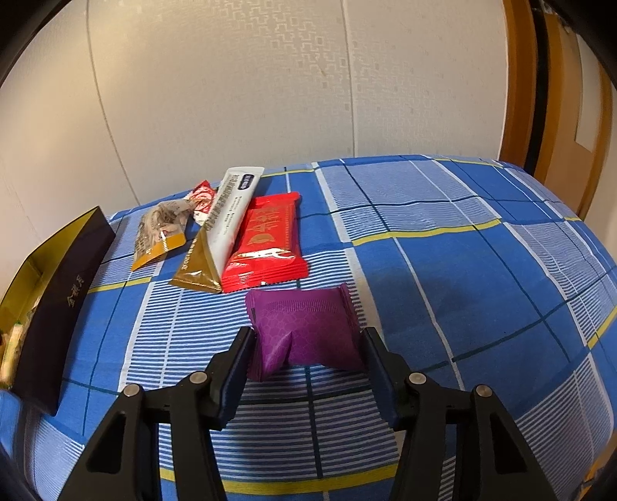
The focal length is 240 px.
Give an estimate of the distance between the blue cloth at x=463, y=270 and the surface at x=308, y=464. [centimeters]
16.0

How far does the purple pack at x=309, y=328 lie from the point of view of this shot, in centimeters?
10.7

Looking at this photo, what's the depth of the blue cloth at x=463, y=270, in centimeters?
14.8

Need to know the nearer one: the surface at x=342, y=231 or the surface at x=308, y=464.
surface at x=308, y=464

